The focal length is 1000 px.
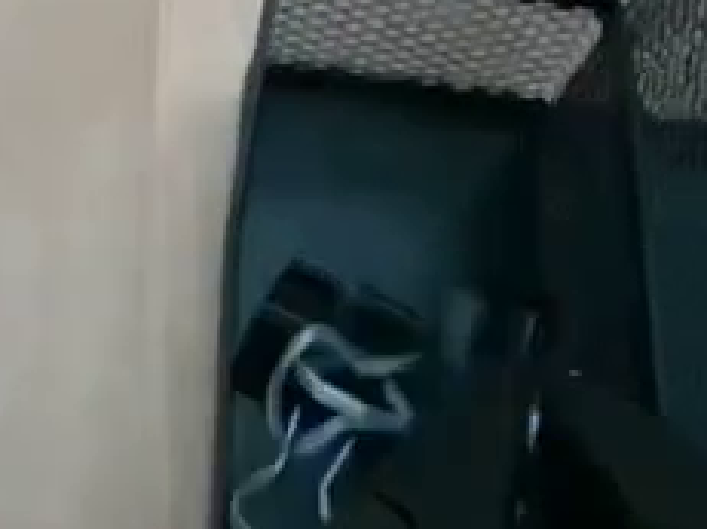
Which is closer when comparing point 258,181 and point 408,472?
point 408,472

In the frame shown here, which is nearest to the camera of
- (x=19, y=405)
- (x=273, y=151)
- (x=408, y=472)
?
(x=408, y=472)

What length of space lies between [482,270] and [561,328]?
2.1 centimetres

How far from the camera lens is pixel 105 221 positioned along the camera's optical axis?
0.155 m

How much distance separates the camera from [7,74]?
160 millimetres

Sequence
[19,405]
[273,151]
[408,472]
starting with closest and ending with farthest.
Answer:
[408,472] < [19,405] < [273,151]

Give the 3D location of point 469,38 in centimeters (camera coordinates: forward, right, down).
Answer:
(15.1, 1.8, -3.5)

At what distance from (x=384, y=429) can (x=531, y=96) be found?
61 mm

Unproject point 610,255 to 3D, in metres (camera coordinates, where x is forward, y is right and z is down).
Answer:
(0.132, 0.035, -0.001)

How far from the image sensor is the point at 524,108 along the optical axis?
0.547 ft

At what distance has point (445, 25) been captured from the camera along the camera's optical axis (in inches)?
5.84

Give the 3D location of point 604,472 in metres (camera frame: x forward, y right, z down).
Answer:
(0.079, 0.020, 0.017)

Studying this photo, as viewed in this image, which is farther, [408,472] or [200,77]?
[200,77]

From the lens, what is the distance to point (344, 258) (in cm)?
15.9

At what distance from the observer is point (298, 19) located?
14.8 centimetres

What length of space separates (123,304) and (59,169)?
0.024 metres

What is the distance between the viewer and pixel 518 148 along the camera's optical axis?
170mm

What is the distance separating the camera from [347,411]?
0.486 feet

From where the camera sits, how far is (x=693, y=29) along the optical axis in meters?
0.124

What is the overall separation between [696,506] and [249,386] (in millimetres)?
87

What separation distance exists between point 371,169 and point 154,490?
0.061 metres

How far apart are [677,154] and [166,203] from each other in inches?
3.09

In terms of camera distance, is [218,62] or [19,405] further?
[218,62]
